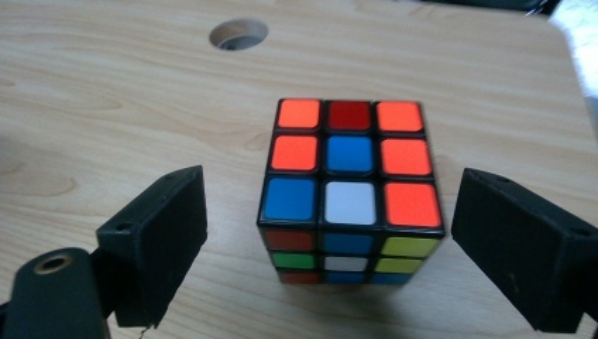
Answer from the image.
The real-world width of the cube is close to 49 mm.
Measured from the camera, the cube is 80 mm away.
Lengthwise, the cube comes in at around 73 mm.
